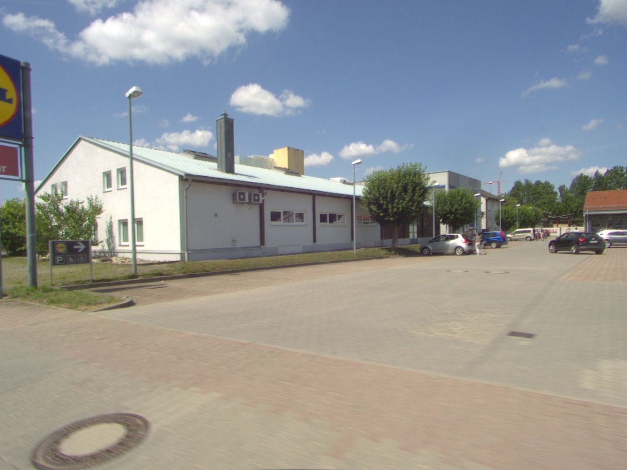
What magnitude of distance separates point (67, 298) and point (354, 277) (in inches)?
333

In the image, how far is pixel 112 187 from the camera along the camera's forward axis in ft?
74.5

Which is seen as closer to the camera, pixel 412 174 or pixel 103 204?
pixel 103 204

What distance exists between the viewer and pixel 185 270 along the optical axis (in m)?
14.4

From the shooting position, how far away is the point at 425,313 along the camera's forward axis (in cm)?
707

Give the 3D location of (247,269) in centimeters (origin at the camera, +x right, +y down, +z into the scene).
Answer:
(-286, 146, 1659)

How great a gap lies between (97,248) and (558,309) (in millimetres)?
23207

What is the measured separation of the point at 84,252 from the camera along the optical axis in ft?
37.5

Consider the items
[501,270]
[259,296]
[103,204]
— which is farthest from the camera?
[103,204]

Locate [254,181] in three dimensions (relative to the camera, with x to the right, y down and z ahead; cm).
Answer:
(-326, -284, 2129)

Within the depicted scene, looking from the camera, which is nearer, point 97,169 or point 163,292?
point 163,292

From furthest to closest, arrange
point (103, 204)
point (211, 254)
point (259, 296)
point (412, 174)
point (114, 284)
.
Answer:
point (412, 174) → point (103, 204) → point (211, 254) → point (114, 284) → point (259, 296)

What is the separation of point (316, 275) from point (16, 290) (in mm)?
9191

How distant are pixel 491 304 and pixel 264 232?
15.5 m

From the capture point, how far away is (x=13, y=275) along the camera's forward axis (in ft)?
41.9

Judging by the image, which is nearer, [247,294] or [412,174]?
[247,294]

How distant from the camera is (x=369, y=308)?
24.5ft

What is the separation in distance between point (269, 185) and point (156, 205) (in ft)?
19.9

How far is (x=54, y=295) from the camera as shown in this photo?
28.0 feet

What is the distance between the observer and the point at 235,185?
20099mm

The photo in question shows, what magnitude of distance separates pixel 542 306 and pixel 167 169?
1605 cm

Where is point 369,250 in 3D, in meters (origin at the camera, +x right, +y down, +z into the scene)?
(4.08, 1.05, 28.22)

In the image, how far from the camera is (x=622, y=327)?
5.79m
